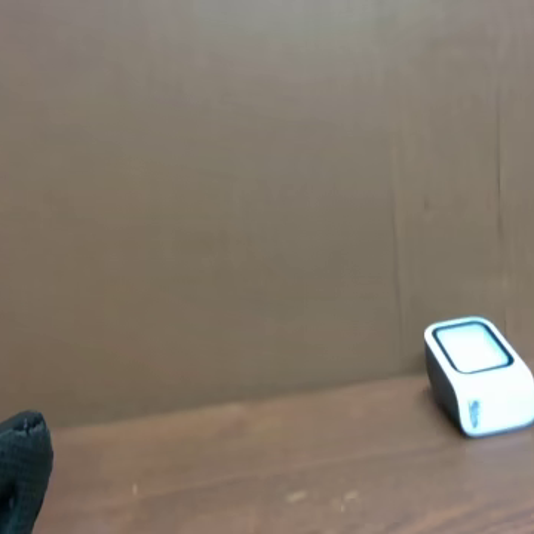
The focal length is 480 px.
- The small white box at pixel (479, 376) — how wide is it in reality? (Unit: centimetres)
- Around 10.6 cm.
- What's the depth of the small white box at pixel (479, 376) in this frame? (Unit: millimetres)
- Around 528 mm.
